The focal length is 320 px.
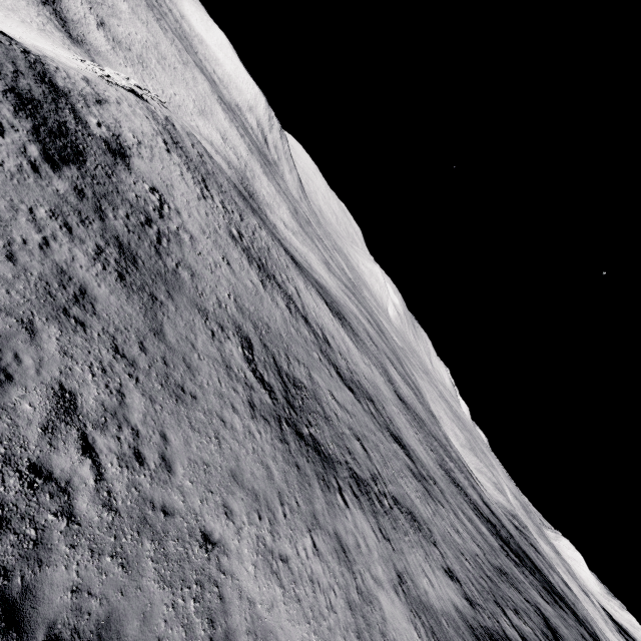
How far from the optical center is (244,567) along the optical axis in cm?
839

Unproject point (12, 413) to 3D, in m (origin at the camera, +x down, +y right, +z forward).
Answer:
(1.85, -6.16, 6.41)

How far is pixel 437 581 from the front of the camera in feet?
57.7

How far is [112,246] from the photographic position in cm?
1292

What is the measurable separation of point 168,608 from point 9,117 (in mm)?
17274

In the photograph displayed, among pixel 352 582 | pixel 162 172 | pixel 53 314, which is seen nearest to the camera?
pixel 53 314

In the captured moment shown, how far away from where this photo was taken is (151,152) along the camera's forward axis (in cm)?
2348

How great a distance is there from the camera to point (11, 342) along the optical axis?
731 centimetres

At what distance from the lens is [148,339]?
11266mm

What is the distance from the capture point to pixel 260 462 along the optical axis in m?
11.8

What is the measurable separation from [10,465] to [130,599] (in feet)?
10.9

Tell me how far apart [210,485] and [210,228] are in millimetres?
19914

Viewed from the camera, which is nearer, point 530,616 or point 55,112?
point 55,112

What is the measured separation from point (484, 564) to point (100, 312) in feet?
114

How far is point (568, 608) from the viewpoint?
4669 cm

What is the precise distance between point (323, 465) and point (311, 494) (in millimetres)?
2514

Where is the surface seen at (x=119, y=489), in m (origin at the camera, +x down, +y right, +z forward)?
(3.73, -4.44, 7.09)

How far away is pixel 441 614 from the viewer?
15477 millimetres

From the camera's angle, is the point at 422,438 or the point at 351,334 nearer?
the point at 422,438

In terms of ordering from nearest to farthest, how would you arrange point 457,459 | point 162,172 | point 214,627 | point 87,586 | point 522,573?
point 87,586, point 214,627, point 162,172, point 522,573, point 457,459

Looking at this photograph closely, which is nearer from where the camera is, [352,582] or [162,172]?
[352,582]

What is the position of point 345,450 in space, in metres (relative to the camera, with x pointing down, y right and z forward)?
(7.70, 1.46, 19.02)

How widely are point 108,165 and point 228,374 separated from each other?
42.1ft
